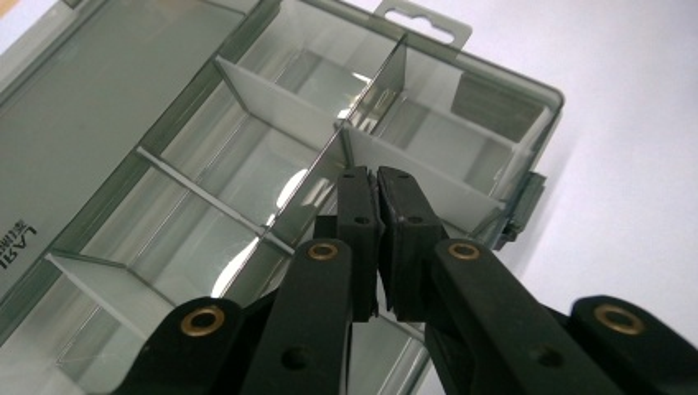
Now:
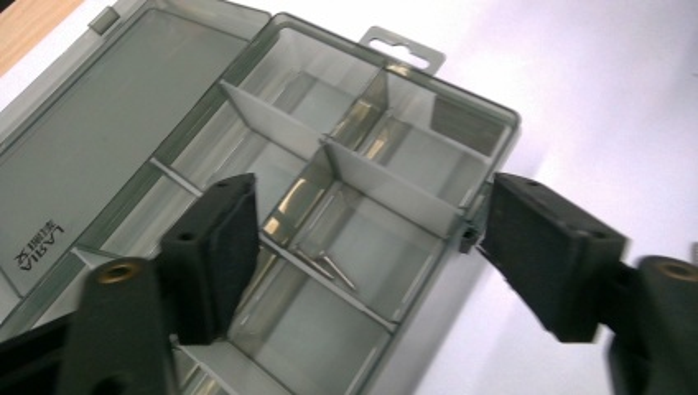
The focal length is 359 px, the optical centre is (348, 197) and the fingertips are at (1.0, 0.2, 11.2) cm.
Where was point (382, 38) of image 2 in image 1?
[399, 9]
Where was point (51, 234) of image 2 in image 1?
[22, 236]
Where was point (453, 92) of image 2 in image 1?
[484, 70]
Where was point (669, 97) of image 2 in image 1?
out of view
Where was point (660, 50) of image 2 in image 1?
out of view
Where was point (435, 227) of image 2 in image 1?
[462, 222]
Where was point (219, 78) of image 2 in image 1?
[215, 54]
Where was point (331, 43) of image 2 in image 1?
[342, 15]
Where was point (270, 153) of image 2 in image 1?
[271, 141]
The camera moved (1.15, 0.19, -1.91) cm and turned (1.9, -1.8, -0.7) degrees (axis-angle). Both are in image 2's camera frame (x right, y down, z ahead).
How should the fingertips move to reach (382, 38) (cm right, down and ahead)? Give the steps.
Match in image 1: (399, 9)
Lens distortion: small
With the camera's turn undone = (399, 9) rotated by (-1.9, 1.8, 0.7) degrees = (412, 24)
Shift in x = 412 − 382 = 30 px
Pixels from centre = 412 − 348 = 64 px
Depth = (focal length × move right − pixels from centre × move ahead) / shift = (359 × 1.15 − 64 × (-1.91)) / 30 = (412.85 − (-122.24)) / 30 = 535.09 / 30 = 17.8 cm
Right of the camera = (x − centre x) × depth / focal length = (382 − 348) × 17.8 / 359 = 1.7 cm
Down from the camera = (y − centre y) × depth / focal length = (38 − 197) × 17.8 / 359 = -7.9 cm
Offset = (right, down, depth) − fingertips = (1.7, -7.9, 17.8) − (1.0, 0.2, 11.2) = (0.7, -8.1, 6.6) cm
Between the fingers? no
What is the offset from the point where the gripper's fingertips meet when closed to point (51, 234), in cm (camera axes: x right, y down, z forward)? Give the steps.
Match in image 1: (22, 236)
Lens distortion: small, but the parallax is too slight for a reliable depth
Estimated depth ≈ 17.8 cm
Right of the camera ≈ -14.9 cm
Down from the camera ≈ 1.9 cm
Offset = (right, down, depth) − fingertips = (-14.9, 1.9, 17.8) − (1.0, 0.2, 11.2) = (-15.9, 1.7, 6.6) cm
Between the fingers? no
